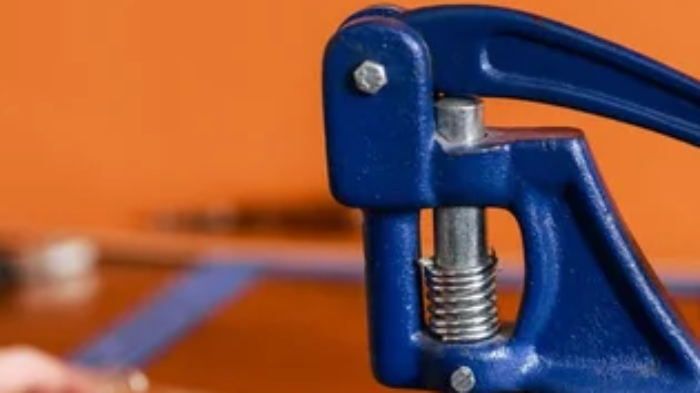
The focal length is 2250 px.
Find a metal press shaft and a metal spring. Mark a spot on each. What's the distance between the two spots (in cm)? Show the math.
Metal press shaft: at (463, 325), depth ≈ 77.9 cm
Metal spring: at (463, 300), depth ≈ 77.5 cm
Offset across the image ≈ 0.9 cm
Depth offset = 77.9 - 77.5 = 0.4 cm
Total distance = sqrt(offset across the image^2 + depth offset^2) = sqrt(0.9^2 + 0.4^2) = 1.0 cm
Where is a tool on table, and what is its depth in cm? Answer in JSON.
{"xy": [570, 340], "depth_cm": 78.3}
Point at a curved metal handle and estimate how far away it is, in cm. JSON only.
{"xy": [610, 89], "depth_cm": 76.1}
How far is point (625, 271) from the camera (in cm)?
77.2
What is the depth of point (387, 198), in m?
0.764
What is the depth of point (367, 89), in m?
0.751
